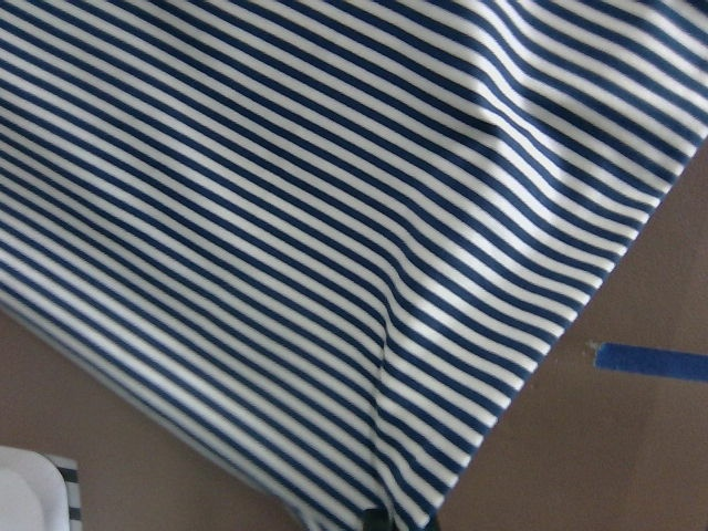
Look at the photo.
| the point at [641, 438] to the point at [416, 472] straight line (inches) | 3.6 |
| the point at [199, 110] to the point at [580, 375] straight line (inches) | 7.6 |
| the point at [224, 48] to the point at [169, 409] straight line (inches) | 6.1 |
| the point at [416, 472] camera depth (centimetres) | 18.7 |
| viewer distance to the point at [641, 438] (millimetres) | 201 |
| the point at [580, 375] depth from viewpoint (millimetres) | 202 |
